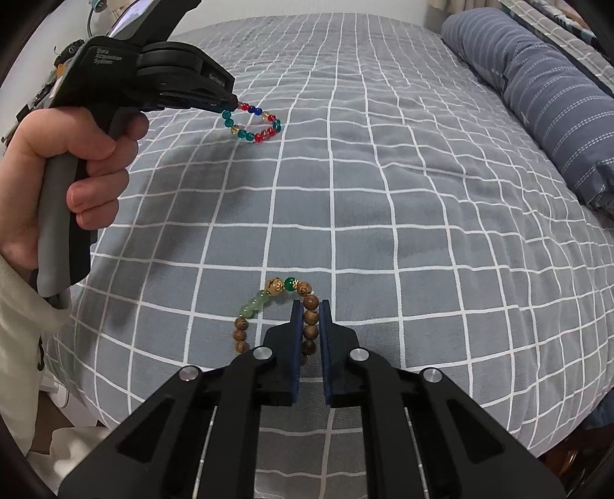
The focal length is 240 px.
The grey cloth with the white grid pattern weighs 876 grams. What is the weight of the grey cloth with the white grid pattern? The grey cloth with the white grid pattern weighs 876 grams.
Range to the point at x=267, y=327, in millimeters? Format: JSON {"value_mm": 144}
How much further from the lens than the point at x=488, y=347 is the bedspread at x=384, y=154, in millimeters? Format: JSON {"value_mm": 94}
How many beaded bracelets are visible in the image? Two beaded bracelets are visible.
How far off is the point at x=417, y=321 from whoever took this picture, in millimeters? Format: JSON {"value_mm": 146}
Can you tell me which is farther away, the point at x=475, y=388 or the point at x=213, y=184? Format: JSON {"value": "point at x=213, y=184"}
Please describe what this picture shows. The picture shows beaded bracelets above and on a grey cloth with a white grid pattern, with black gripper jaws at the bottom edge and a hand holding a black device on the left.
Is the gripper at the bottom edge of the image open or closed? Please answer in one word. Open
